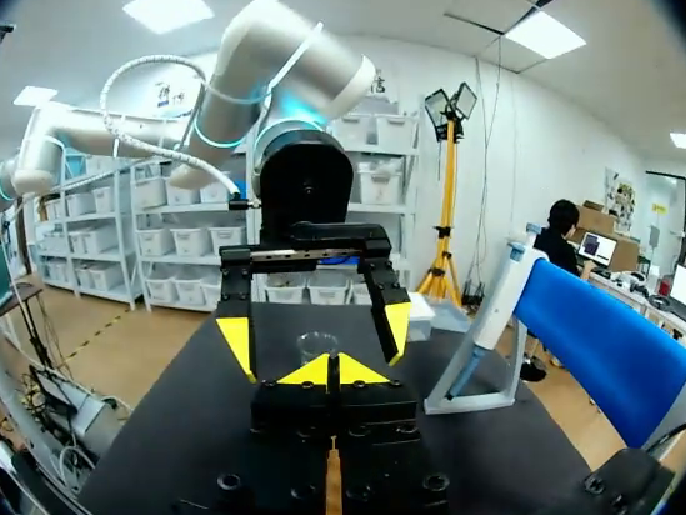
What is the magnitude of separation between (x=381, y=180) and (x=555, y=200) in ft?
7.690

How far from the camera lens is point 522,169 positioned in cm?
224.4

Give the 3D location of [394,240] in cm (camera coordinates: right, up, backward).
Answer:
(47.1, 15.6, -239.5)

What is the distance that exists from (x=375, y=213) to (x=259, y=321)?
1864mm

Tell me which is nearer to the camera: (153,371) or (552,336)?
(552,336)

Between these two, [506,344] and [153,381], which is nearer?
[153,381]

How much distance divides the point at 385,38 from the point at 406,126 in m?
1.215

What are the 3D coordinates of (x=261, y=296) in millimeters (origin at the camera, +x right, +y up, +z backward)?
(-633, -306, -1978)

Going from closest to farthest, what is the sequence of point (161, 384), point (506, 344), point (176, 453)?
point (176, 453), point (161, 384), point (506, 344)

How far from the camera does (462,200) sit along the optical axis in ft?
7.573

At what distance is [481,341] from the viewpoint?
0.252 m

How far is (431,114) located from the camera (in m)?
1.834

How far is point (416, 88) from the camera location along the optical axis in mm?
2035

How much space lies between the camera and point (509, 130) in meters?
2.138

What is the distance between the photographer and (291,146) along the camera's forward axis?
15.9 cm

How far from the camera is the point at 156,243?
1.797 meters

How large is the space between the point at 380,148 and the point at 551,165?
2.271 m

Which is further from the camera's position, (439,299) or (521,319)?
(439,299)

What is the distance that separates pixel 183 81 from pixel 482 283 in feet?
12.456

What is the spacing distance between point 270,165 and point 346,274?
206.9 centimetres

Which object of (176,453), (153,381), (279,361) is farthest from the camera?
(153,381)

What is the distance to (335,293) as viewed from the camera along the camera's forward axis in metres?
1.967

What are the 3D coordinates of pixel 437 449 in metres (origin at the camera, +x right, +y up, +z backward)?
(0.133, -0.262, -0.275)
